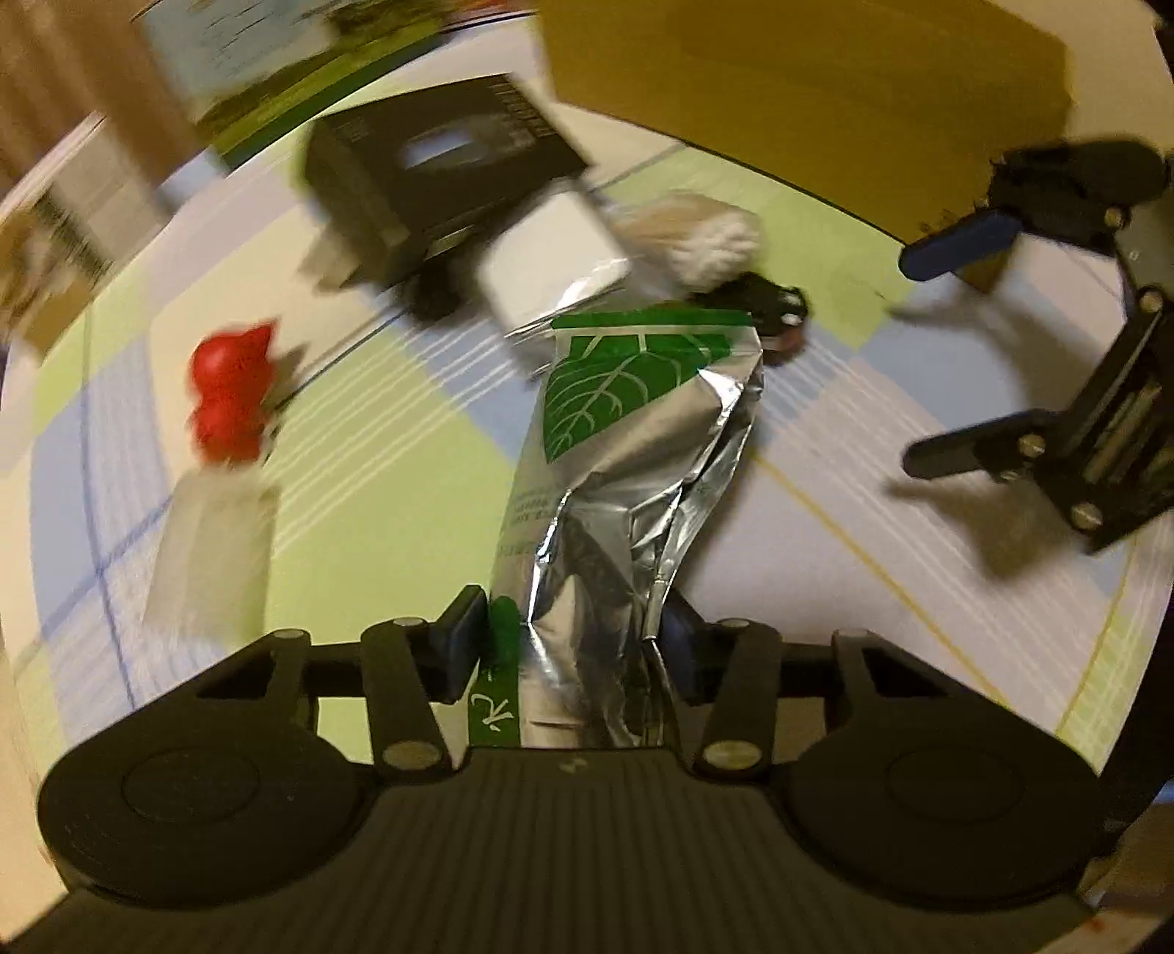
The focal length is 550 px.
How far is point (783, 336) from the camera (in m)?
0.210
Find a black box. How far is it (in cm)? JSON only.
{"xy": [405, 173], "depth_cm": 19.2}
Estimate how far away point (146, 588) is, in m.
0.205
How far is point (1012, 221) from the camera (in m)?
0.131
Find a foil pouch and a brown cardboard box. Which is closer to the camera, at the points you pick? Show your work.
Foil pouch: pixel (642, 422), depth ≈ 13.7 cm
Brown cardboard box: pixel (886, 107), depth ≈ 18.9 cm
Depths: 13.7 < 18.9
Closer: foil pouch
